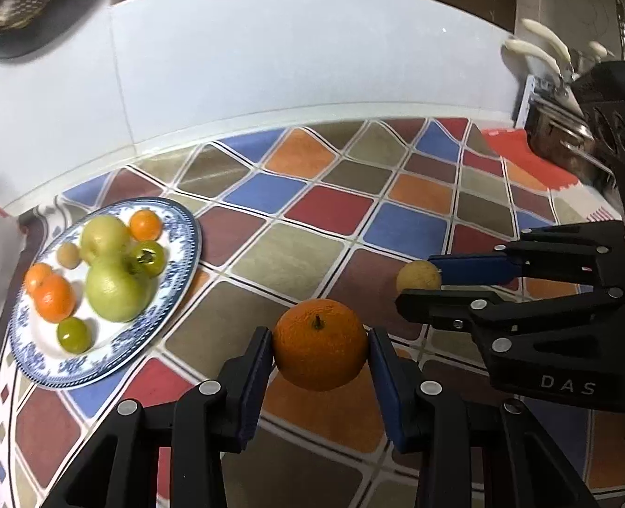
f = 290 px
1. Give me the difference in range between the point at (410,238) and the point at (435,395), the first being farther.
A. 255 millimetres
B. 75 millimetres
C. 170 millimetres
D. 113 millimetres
C
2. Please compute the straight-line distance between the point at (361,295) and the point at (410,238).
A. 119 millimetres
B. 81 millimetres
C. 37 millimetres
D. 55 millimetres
B
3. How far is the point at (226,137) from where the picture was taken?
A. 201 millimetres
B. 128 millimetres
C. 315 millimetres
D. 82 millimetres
C
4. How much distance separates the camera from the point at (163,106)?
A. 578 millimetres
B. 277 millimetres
B
